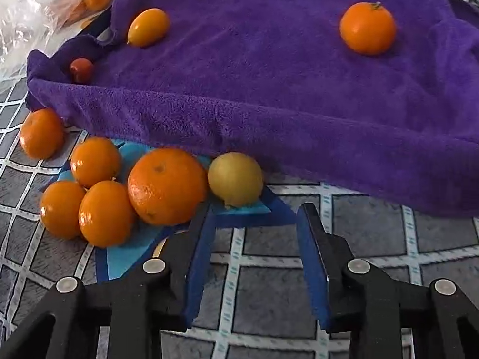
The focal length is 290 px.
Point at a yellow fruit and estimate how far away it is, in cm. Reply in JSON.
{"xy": [235, 179], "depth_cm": 13.4}
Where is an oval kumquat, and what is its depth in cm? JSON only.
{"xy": [148, 26], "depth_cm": 23.4}
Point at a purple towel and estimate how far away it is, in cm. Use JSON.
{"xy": [273, 98], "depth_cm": 18.6}
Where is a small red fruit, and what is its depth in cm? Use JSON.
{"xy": [81, 69], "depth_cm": 21.9}
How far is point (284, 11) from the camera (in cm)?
25.5
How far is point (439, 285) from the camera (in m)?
0.061
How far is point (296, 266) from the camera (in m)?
0.124
